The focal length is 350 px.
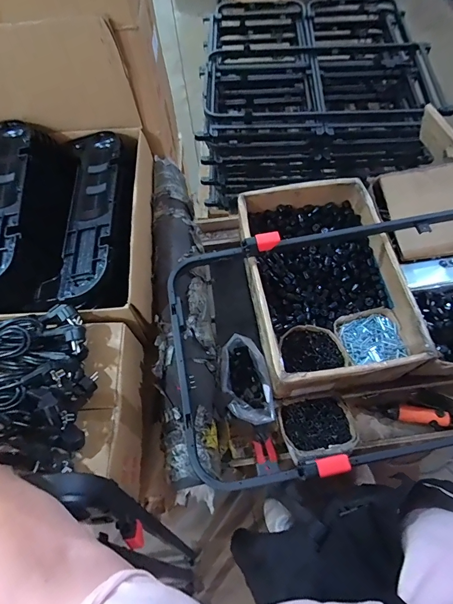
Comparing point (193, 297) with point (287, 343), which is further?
point (287, 343)

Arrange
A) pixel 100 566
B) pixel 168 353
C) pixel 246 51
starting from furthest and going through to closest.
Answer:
pixel 246 51
pixel 168 353
pixel 100 566

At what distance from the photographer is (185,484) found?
0.65 metres

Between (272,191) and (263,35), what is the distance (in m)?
1.98

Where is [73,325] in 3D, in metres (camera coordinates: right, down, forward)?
(-0.283, 0.043, 0.651)

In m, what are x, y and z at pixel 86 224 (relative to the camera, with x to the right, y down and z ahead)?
(-0.322, -0.178, 0.807)

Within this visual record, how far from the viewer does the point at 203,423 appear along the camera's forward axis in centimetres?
69.4

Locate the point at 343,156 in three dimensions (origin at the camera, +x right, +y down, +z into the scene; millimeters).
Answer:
(667, -828, 2007)

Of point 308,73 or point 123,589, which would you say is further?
point 308,73

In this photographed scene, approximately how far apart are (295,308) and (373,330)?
197mm

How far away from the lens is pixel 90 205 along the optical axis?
85.6 cm

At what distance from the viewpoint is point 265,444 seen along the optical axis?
842 mm

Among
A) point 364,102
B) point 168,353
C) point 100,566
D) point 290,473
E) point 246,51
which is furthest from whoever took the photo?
point 364,102

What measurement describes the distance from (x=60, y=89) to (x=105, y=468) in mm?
855

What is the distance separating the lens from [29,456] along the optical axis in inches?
23.70

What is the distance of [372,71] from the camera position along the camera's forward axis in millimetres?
1981

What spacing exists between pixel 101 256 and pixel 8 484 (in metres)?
0.46

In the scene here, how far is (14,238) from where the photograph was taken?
2.404 feet

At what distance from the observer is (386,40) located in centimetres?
222.5

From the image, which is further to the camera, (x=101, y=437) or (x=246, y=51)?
(x=246, y=51)

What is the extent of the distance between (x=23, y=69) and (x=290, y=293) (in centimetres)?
82.1

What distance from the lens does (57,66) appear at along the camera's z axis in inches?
31.64

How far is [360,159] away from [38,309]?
73.80 inches
